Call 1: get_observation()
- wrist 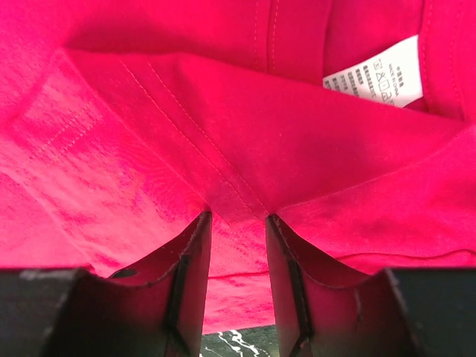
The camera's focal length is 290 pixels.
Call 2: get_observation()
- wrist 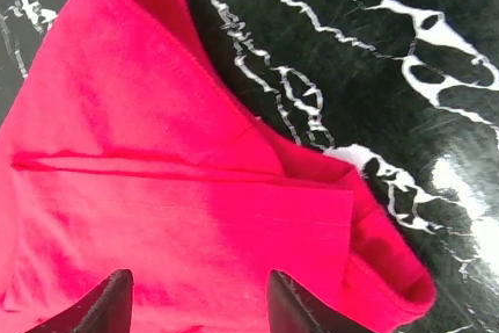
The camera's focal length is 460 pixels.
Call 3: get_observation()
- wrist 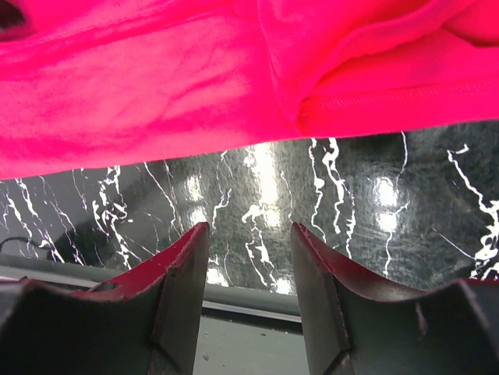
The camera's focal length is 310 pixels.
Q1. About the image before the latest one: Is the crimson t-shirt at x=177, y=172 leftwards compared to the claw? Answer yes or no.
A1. Yes

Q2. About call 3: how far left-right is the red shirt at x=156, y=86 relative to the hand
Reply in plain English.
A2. The off-center distance of the red shirt at x=156, y=86 from the gripper centerline is 7.0 cm to the left.

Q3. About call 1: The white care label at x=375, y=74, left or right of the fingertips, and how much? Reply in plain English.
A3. In the left-right direction, the white care label at x=375, y=74 is displaced from the claw by 5.1 cm to the right.

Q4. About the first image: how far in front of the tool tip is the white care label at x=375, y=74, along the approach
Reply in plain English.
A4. The remaining forward travel before the fingers are even with the white care label at x=375, y=74 is 1.6 cm.

